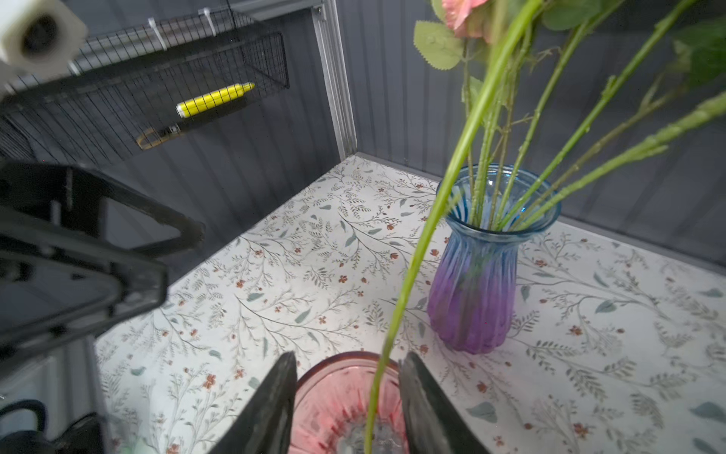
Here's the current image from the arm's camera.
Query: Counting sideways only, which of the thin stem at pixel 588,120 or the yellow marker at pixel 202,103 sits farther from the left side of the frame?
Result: The thin stem.
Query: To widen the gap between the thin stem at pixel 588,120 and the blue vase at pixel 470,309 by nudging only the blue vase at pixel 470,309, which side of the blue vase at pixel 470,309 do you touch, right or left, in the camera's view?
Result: Right.
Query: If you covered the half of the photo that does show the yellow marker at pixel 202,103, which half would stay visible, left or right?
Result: Right.
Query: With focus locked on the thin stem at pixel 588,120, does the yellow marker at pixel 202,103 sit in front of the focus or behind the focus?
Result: Behind the focus.
